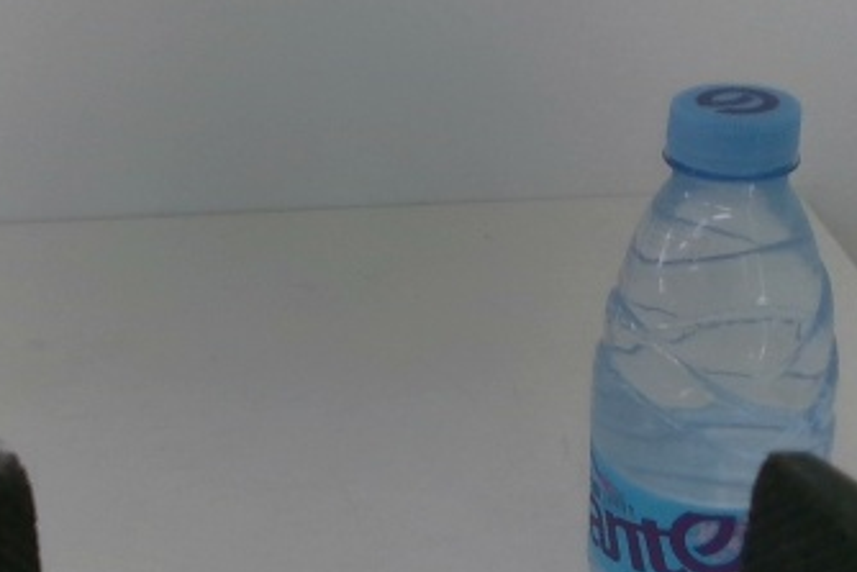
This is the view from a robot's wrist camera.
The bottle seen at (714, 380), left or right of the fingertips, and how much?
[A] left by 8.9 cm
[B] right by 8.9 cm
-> [B] right by 8.9 cm
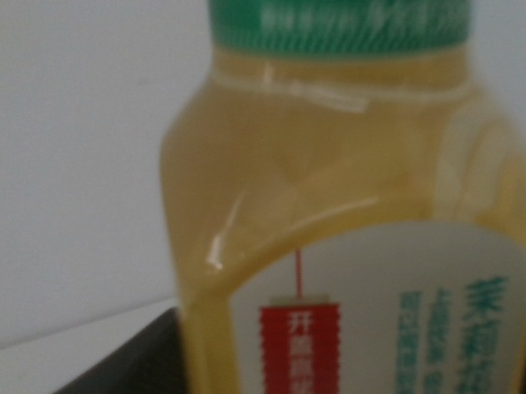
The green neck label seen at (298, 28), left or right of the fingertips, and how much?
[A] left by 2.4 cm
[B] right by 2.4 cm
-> [A] left by 2.4 cm
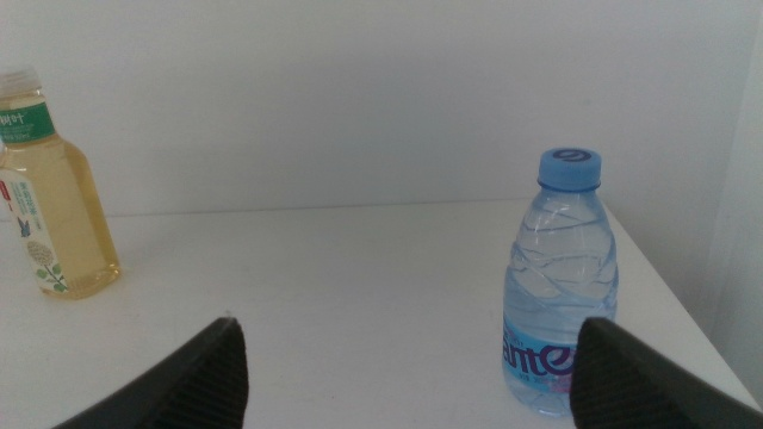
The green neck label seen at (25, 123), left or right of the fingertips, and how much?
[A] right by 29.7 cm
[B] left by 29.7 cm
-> [B] left by 29.7 cm
